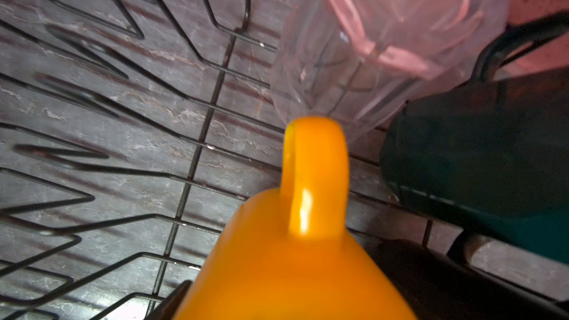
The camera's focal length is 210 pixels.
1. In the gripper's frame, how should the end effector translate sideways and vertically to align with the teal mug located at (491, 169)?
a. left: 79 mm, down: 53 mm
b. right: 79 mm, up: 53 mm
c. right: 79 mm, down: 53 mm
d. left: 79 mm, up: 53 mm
b
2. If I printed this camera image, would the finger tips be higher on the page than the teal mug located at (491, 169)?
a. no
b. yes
a
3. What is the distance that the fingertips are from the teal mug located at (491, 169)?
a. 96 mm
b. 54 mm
a
